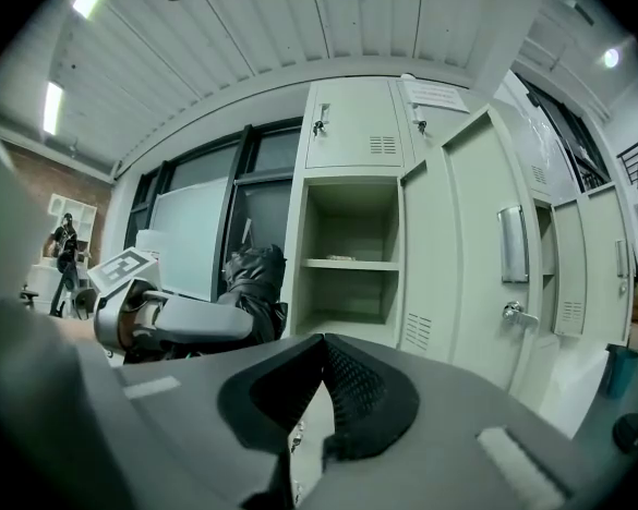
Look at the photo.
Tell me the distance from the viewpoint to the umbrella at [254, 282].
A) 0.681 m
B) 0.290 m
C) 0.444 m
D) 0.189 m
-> D
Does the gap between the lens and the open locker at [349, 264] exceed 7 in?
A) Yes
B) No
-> A
